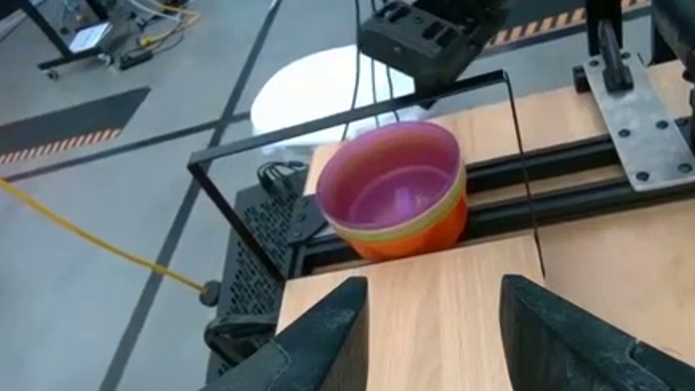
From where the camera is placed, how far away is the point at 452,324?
337 mm

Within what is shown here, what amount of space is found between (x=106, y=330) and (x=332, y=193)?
5.549ft

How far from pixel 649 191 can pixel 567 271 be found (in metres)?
0.088

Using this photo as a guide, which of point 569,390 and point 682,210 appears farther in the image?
point 682,210

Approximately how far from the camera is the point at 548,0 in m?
2.126

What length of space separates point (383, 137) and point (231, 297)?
1.791 feet

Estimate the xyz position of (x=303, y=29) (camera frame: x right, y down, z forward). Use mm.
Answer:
(-239, -924, 2968)

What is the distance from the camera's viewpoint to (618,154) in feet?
1.355

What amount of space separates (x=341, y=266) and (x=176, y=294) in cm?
151.7

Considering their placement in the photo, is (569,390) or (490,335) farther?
(490,335)

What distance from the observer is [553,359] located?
0.076 m

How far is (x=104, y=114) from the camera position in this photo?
3.158 m

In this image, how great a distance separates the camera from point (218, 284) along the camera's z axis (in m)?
1.222

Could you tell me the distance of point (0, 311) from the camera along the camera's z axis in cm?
216.4

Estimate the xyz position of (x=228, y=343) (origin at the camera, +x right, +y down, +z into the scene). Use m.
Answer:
(-0.100, 0.126, 0.445)

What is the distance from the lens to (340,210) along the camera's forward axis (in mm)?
439

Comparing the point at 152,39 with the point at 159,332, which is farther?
the point at 152,39

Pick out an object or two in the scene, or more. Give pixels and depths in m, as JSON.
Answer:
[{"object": "purple bowl", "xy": [391, 178], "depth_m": 0.461}, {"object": "orange bowl", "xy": [412, 233], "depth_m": 0.393}, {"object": "shelf board", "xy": [426, 270], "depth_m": 0.376}]
